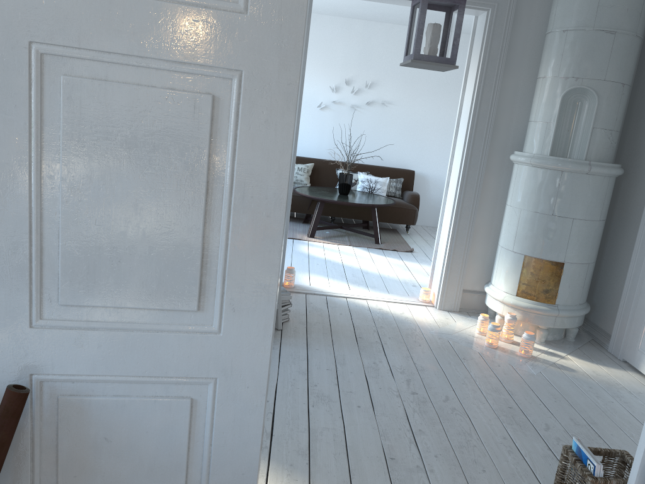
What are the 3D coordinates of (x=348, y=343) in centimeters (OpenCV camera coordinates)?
(17, 60, 367)

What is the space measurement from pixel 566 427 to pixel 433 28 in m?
2.12

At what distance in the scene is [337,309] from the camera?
4300 mm

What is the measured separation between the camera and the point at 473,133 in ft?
14.0

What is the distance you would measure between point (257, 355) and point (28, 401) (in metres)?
0.53

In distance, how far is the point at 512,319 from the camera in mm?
3994

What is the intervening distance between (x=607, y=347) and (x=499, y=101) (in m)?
2.02

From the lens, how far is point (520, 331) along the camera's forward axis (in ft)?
13.8

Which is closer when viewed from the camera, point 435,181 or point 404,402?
point 404,402

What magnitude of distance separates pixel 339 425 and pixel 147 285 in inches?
65.8

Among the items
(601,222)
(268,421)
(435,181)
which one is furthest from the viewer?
(435,181)

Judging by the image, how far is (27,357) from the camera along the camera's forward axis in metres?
1.26

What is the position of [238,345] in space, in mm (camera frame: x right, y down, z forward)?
(-203, 225, 1346)

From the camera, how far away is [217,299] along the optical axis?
4.30 feet

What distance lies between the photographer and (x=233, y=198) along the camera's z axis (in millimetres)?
1255

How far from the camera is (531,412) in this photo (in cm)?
304

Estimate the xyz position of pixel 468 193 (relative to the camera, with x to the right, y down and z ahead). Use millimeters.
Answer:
(1145, -464, 4384)

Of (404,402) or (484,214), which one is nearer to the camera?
(404,402)

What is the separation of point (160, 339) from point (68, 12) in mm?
717

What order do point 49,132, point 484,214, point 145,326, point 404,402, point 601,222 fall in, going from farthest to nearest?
point 484,214
point 601,222
point 404,402
point 145,326
point 49,132

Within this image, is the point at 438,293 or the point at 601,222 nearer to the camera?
the point at 601,222

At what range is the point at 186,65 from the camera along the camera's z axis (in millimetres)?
1171

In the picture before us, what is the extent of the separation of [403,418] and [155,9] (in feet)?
7.44
